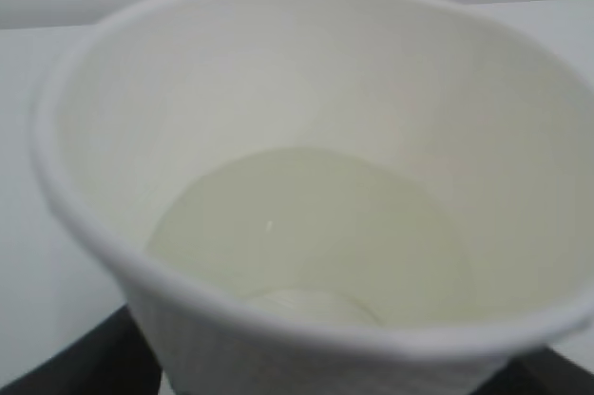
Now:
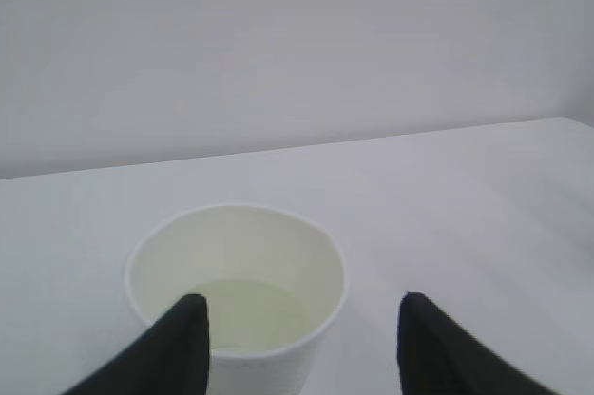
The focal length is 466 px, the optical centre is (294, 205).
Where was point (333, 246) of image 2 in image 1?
[592, 85]
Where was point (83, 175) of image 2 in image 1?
[91, 30]
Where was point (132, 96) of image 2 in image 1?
out of view
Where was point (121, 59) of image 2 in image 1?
out of view
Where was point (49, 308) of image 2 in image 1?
[32, 204]
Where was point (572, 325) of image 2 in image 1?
out of view
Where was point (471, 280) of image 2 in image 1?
out of view
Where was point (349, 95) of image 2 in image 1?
out of view
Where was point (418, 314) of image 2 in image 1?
on the gripper
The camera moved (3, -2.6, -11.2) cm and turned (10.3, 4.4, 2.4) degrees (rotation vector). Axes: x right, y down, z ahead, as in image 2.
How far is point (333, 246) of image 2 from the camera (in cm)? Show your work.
Match in image 1: (592, 85)
Lens distortion: small
Without the rotation = (592, 85) rotated by (-10.3, -4.4, -2.4) degrees = (533, 164)
Disparity in x = 533 - 333 = 200 px
Pixels from centre = 533 - 294 = 239 px
Depth = (focal length * move right - pixels from centre * move ahead) / disparity = (466 * 3 - 239 * (-11.2)) / 200 = (1398 - (-2676.8)) / 200 = 4074.8 / 200 = 20.4 cm
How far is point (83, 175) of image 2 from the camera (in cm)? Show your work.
Match in image 1: (91, 30)
Lens distortion: small
Without the rotation = (91, 30) rotated by (-10.3, -4.4, -2.4) degrees = (53, 125)
Disparity in y = 125 - 175 = -50 px
Pixels from centre = 125 - 205 = -80 px
Depth = (focal length * move down - pixels from centre * move ahead) / disparity = (466 * (-2.6) - (-80) * (-11.2)) / (-50) = (-1211.6 - 896) / (-50) = -2107.6 / (-50) = 42.2 cm
